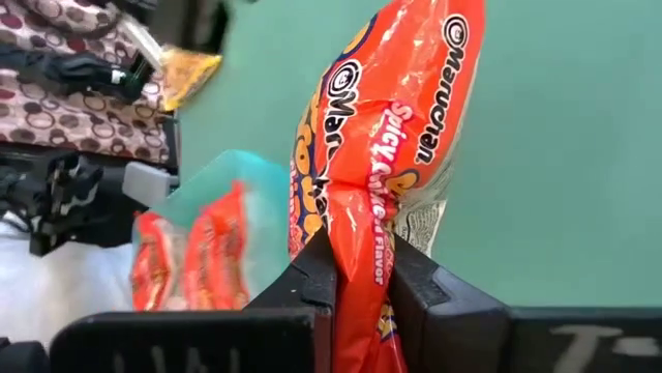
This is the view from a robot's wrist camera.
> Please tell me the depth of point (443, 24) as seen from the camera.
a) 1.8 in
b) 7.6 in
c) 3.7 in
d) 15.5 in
c)
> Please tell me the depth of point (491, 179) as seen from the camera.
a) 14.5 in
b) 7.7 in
b)
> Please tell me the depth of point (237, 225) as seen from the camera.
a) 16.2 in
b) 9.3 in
b)
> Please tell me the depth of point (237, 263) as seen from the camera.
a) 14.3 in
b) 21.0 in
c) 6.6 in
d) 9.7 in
d)
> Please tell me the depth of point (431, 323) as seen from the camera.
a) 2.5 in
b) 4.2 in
a)
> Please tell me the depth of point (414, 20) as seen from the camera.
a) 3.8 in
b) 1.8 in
a)
